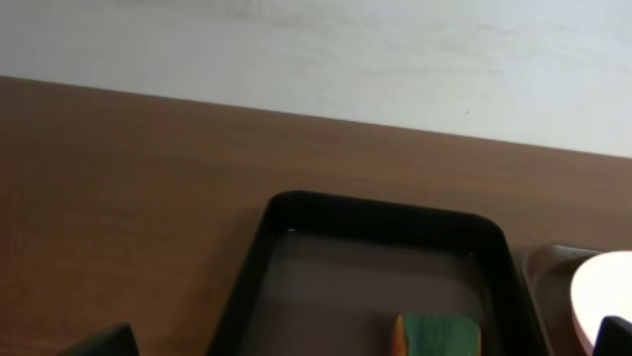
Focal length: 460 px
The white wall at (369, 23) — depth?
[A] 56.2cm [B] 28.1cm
[A] 56.2cm
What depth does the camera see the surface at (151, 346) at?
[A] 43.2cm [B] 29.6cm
[B] 29.6cm
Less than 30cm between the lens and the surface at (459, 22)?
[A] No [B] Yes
[A] No
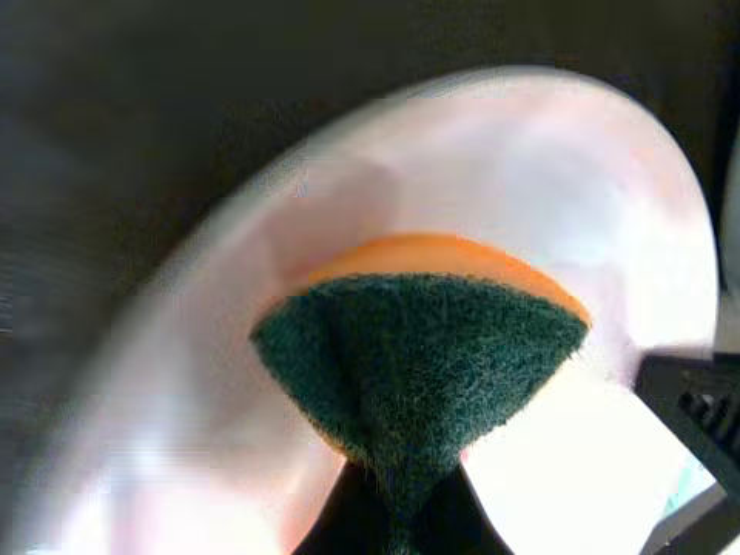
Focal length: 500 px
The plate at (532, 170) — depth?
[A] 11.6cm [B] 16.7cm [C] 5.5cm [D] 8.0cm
[A] 11.6cm
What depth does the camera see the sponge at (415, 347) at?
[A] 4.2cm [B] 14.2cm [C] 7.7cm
[C] 7.7cm
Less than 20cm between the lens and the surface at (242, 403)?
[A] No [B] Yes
[B] Yes
